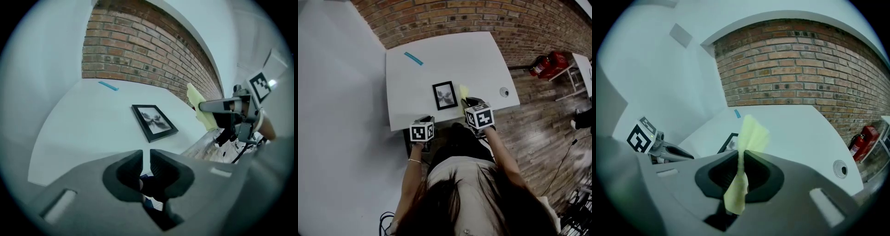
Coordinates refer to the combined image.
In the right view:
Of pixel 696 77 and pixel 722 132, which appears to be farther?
pixel 696 77

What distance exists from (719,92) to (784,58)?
0.623 meters

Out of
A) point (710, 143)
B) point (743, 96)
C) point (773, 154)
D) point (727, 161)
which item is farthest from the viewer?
point (743, 96)

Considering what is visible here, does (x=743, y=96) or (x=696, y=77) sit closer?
(x=696, y=77)

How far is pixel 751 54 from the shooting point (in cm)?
42.7

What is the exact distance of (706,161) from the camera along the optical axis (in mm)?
63

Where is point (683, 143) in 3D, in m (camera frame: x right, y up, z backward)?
(-0.338, -0.157, -0.311)

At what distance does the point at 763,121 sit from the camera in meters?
0.376

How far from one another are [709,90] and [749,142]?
58.6 centimetres

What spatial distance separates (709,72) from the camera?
0.518 m

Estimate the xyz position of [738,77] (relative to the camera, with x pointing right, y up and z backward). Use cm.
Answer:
(-2.7, 34.3, -55.8)

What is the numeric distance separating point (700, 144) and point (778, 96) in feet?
2.031

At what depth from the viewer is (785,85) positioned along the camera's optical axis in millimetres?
451

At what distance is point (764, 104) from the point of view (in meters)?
0.586

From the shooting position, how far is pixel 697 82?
1.460 ft

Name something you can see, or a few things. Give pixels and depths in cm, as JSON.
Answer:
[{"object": "pale yellow cloth", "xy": [750, 133], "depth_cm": 12.0}]

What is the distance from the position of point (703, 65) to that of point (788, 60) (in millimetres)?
667

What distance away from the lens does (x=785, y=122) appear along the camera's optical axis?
321mm
